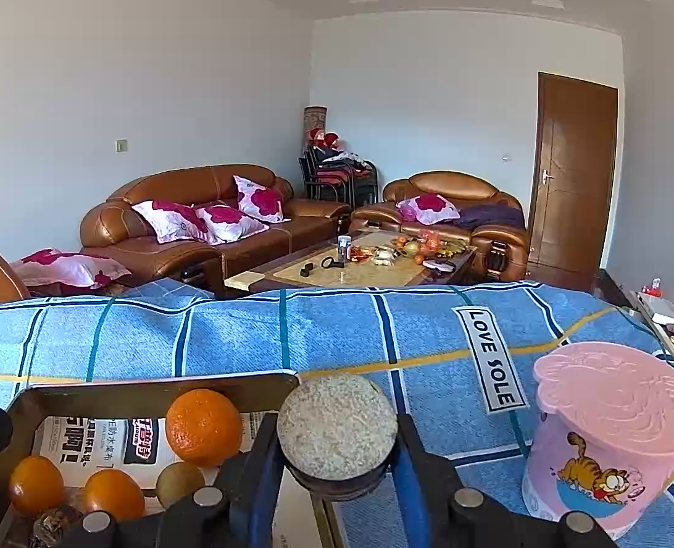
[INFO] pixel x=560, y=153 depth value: 339 cm
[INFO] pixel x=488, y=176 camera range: 375 cm
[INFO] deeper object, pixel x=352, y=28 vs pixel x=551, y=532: pixel x=352, y=28
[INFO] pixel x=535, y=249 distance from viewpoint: 374 cm
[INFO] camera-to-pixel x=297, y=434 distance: 10 cm
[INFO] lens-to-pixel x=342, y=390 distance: 10 cm
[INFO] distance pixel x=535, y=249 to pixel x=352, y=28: 332 cm
